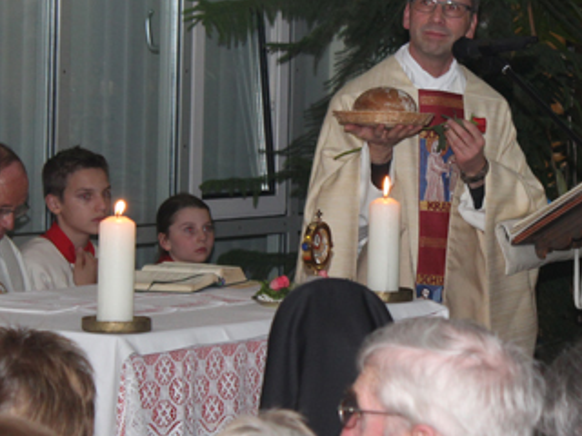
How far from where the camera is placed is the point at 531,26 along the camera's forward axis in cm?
584

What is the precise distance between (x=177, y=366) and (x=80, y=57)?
10.3ft

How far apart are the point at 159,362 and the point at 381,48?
8.61ft

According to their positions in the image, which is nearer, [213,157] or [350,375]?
[350,375]

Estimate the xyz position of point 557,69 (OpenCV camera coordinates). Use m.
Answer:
(0.96, -0.53, 5.10)

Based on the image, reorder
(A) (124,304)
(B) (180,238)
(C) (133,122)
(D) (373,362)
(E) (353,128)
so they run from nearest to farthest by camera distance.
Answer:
1. (D) (373,362)
2. (A) (124,304)
3. (E) (353,128)
4. (B) (180,238)
5. (C) (133,122)

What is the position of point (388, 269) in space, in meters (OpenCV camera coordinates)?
(0.23, 0.12, 3.40)

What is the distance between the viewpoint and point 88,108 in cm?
597

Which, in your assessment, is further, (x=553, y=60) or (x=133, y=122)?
(x=133, y=122)

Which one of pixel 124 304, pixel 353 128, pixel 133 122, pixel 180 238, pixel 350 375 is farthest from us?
pixel 133 122

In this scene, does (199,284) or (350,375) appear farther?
(199,284)

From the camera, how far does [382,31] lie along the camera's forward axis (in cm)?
532

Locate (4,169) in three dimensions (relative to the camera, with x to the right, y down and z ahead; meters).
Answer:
(-0.79, -0.13, 4.07)

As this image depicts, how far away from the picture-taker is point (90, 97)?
5.98m

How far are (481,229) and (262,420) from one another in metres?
2.42

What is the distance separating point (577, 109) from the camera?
5.83 metres

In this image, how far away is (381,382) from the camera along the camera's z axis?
200cm

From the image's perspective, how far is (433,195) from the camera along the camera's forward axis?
4.25 metres

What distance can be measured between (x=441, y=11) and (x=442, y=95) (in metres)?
0.29

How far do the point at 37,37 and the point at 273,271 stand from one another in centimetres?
142

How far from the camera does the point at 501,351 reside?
2026 mm

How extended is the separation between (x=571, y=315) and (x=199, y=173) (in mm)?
1744

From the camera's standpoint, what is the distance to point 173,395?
119 inches
